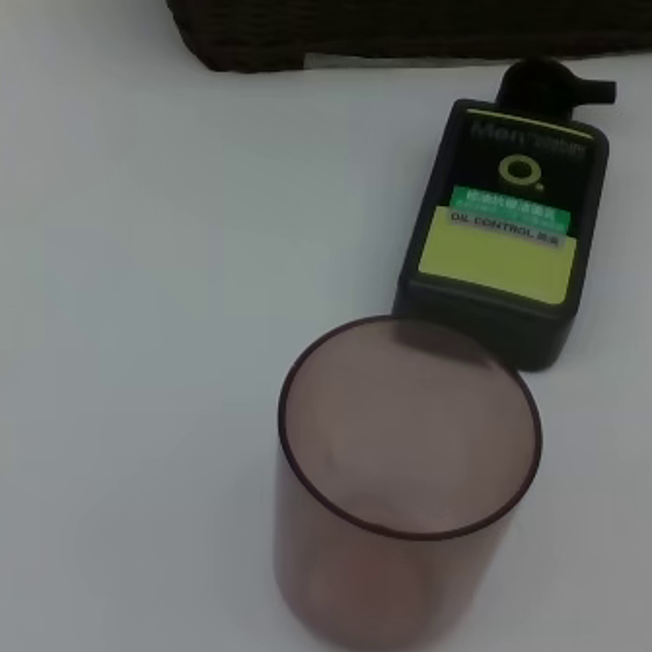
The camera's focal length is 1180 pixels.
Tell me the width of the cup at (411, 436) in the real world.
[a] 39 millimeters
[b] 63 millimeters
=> [b]
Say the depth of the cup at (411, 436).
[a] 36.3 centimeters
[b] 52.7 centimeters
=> [a]
